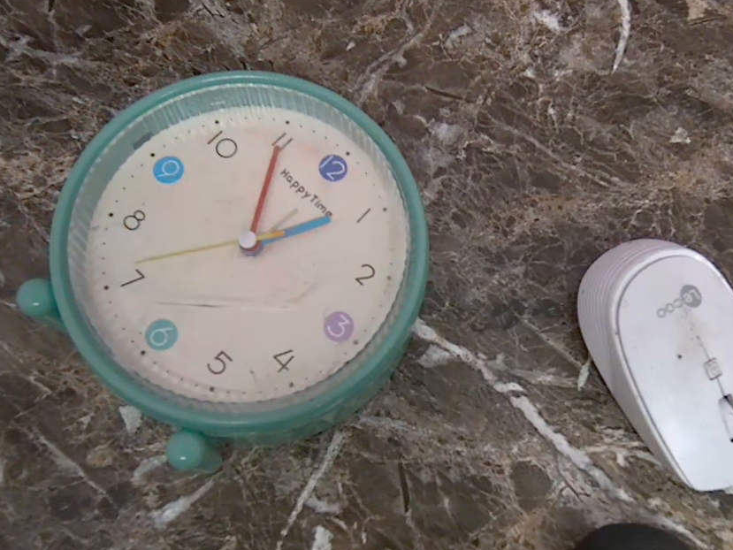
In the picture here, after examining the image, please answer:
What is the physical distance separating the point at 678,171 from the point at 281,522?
22.3cm

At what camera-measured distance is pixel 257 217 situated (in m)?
0.220

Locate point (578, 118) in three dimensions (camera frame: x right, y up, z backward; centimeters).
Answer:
(10.0, 6.7, -27.5)

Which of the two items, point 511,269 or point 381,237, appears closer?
point 381,237

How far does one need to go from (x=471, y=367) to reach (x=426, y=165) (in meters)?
0.087

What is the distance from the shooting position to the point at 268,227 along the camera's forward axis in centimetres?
22.3

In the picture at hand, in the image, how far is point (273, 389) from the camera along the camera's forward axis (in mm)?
202

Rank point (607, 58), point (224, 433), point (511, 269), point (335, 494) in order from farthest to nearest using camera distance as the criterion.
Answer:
point (607, 58) → point (511, 269) → point (335, 494) → point (224, 433)

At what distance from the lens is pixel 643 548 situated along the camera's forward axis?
0.599 feet

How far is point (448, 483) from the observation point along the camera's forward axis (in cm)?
21.6

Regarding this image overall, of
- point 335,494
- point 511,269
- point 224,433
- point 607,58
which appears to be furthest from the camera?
point 607,58

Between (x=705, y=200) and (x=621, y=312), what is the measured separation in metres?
0.090

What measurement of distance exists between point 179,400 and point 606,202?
189 mm

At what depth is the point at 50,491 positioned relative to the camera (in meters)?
0.221

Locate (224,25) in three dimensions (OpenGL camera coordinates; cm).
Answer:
(-6.0, 10.2, -29.5)

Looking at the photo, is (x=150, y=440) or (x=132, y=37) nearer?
(x=150, y=440)

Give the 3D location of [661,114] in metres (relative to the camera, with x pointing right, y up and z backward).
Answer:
(0.141, 0.072, -0.275)

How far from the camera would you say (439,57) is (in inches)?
11.33

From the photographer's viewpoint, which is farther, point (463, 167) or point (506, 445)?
point (463, 167)

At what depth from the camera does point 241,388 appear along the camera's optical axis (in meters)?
0.202

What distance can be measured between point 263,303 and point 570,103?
0.555 ft

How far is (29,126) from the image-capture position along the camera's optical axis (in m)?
0.276

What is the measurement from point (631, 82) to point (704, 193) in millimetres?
62
